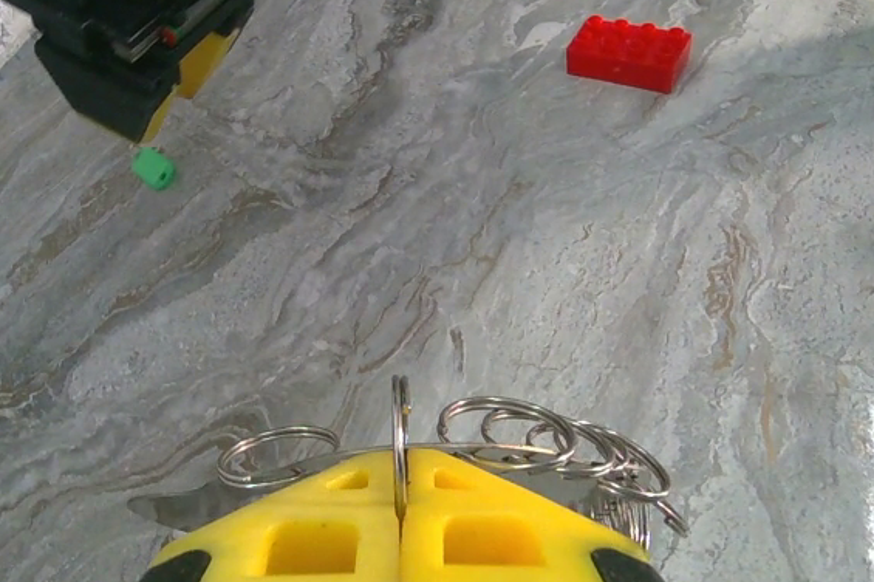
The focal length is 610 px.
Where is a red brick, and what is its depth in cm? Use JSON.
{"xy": [630, 51], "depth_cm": 35.0}
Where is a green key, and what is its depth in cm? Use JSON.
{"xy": [153, 167], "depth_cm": 42.8}
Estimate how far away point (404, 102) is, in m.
0.41
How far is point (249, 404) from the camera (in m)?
0.30
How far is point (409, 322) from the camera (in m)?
0.31
